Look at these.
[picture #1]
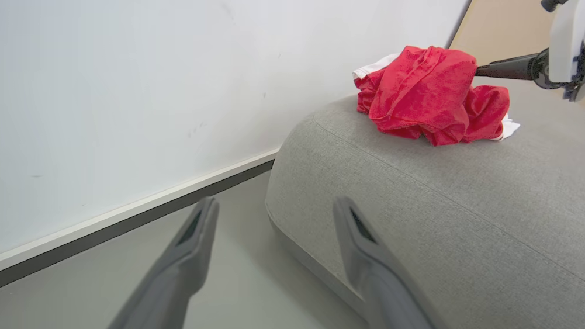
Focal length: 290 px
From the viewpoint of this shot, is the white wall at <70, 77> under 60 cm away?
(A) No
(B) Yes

(B)

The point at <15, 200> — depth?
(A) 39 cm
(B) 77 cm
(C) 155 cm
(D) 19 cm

(A)

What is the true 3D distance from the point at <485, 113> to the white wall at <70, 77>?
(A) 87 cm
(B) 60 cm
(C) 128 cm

(B)

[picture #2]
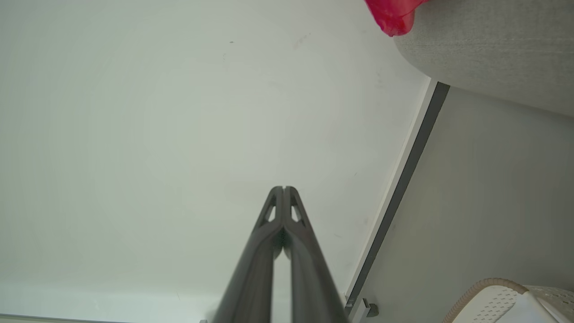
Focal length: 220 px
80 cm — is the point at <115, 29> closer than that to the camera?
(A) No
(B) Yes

(B)

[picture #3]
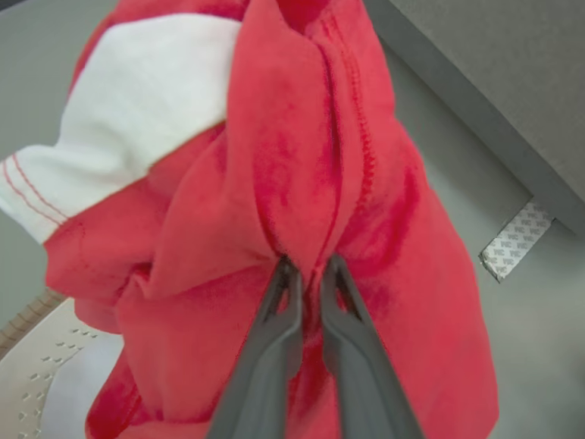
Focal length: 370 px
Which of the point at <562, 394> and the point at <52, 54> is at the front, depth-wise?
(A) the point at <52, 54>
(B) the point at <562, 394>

(B)

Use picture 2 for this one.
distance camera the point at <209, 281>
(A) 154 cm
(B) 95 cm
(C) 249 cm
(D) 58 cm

(B)

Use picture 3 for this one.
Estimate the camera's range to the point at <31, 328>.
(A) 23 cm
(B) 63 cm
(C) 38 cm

(A)

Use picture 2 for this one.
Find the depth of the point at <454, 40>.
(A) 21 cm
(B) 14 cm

(A)

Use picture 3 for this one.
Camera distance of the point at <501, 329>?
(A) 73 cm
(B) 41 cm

(B)

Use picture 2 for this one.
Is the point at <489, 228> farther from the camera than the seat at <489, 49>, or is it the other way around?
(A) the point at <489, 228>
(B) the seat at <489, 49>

(A)

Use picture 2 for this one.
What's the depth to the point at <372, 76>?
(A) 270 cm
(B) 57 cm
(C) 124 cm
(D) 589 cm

(B)

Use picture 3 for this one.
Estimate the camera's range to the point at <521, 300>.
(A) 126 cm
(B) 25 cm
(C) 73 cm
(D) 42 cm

(D)

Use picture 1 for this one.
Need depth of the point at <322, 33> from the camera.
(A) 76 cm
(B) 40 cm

(A)

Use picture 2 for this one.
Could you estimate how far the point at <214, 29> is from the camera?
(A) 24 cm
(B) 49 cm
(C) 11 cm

(B)

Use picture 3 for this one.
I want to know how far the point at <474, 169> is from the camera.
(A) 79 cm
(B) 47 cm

(B)

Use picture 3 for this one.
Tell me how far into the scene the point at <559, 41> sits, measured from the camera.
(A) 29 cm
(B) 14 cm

(A)

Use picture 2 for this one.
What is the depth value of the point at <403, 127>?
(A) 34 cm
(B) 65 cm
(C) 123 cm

(B)

